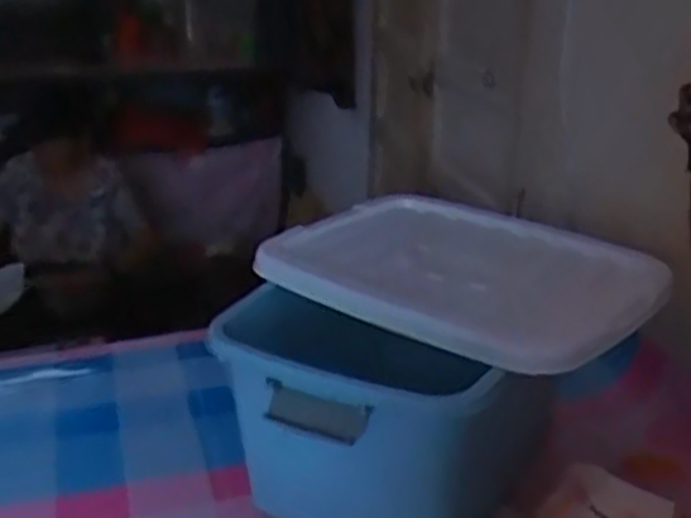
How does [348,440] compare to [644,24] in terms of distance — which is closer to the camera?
[348,440]

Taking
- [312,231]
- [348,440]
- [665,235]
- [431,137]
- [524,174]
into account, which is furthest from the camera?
[431,137]

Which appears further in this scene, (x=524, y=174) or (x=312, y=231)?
(x=524, y=174)

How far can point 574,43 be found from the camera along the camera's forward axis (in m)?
1.09

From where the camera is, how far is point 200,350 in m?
1.13

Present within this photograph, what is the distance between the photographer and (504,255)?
0.95 metres

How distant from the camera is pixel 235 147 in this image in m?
2.17

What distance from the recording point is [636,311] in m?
0.81

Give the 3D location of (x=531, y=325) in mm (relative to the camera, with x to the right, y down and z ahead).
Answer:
(179, 64, 815)

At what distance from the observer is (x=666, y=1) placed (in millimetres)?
1086

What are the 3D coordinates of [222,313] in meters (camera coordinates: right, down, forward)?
(-0.120, 0.054, 0.839)

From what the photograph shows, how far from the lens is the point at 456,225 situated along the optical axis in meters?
1.01

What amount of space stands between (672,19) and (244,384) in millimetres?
736

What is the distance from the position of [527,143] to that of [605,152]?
0.354 ft

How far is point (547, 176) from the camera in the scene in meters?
1.14

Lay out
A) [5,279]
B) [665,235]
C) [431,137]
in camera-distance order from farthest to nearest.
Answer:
[5,279] → [431,137] → [665,235]

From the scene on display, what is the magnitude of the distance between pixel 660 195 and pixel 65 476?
802 mm

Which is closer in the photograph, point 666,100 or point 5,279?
point 666,100

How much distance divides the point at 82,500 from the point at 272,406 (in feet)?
0.94

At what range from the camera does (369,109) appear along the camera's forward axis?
69.50 inches

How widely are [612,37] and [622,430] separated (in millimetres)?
499

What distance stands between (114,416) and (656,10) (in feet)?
2.79

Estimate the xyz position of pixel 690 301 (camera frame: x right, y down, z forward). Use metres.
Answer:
(0.440, 0.054, 1.072)
